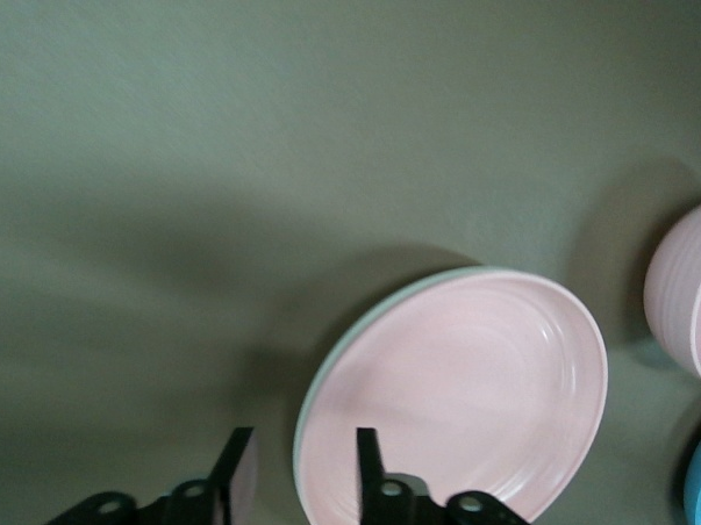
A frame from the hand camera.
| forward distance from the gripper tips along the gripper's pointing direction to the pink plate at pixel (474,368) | 11 centimetres |
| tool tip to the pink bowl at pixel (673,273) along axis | 12 centimetres |
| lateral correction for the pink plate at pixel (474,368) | right 10 centimetres |
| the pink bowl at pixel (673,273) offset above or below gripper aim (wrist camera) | up 6 centimetres |
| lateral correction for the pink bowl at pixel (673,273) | right |
